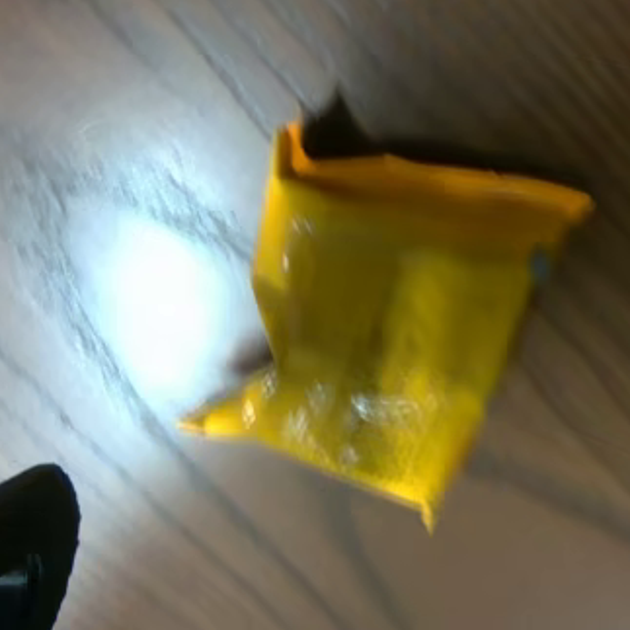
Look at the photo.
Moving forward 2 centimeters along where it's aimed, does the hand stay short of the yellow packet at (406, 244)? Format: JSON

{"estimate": true}

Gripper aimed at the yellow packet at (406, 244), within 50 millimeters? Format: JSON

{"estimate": true}

